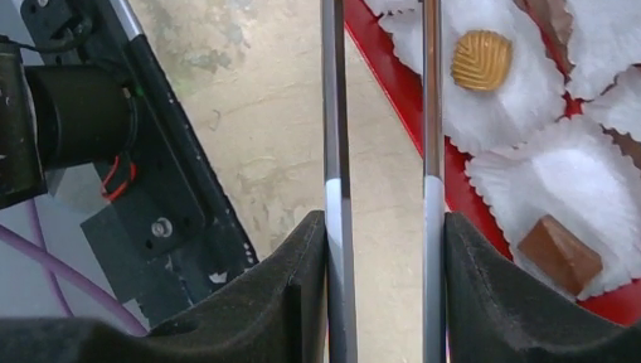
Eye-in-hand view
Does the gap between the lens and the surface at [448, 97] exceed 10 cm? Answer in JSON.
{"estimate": true}
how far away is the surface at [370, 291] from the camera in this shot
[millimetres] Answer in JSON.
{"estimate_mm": 322}
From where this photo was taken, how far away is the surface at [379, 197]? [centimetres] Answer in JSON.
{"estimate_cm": 30.6}
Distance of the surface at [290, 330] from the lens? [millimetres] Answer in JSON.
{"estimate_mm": 89}
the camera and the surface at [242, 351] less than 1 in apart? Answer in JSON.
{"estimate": false}
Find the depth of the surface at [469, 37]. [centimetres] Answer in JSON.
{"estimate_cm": 24.5}
